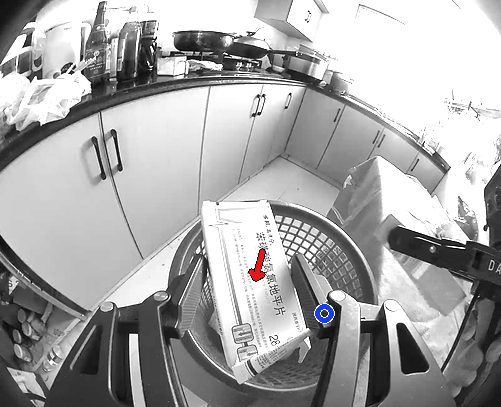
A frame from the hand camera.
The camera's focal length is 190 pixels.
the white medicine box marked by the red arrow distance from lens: 11.0 cm
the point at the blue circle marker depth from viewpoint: 7.0 cm
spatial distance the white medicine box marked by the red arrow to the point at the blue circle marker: 5.0 cm
